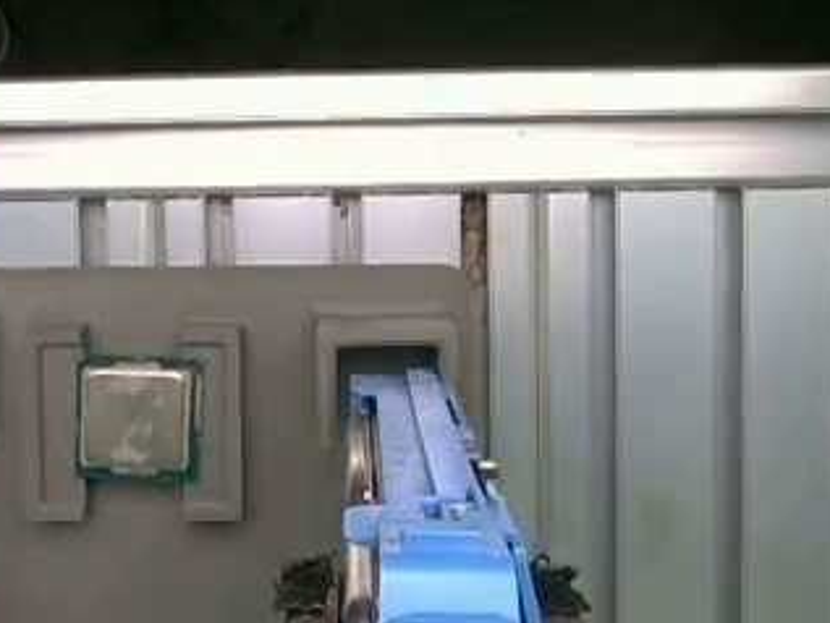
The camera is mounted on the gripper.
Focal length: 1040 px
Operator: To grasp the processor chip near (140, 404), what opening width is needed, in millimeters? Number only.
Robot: 35
